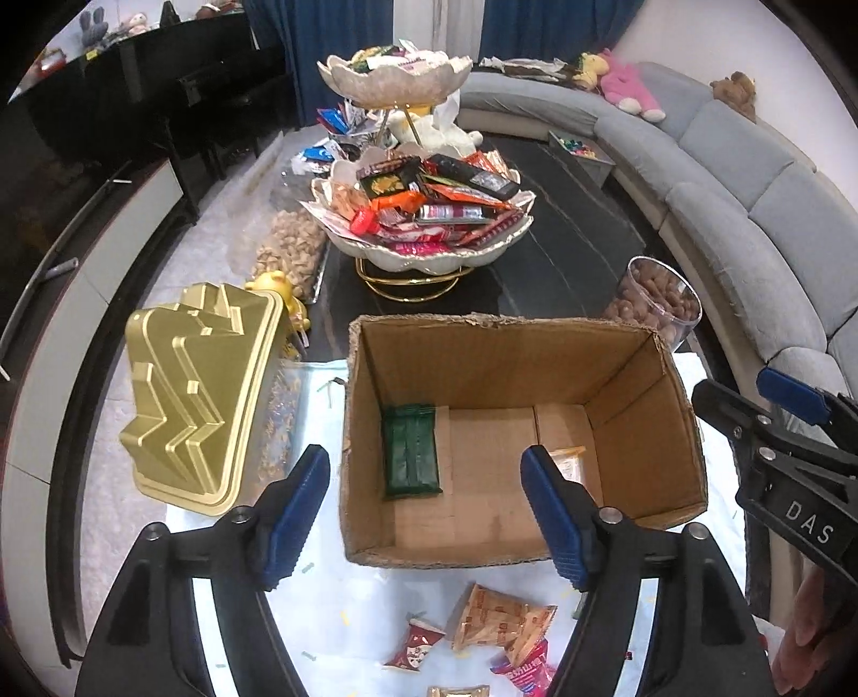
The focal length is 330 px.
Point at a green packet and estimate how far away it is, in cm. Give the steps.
Location: (409, 424)
Edges: (406, 404), (414, 495)
Size in the image = sqrt((414 - 406)^2 + (495 - 404)^2) = 91 px
True size ≈ 8.6 cm
Depth = focal length * true size / size in the image = 330 * 8.6 / 91 = 31.2 cm
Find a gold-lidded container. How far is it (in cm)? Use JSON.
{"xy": [204, 354], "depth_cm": 19.9}
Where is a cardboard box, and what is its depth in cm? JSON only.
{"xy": [508, 383], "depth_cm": 27.9}
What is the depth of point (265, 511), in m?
0.076
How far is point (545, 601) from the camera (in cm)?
23.7
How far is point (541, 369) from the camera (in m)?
0.258
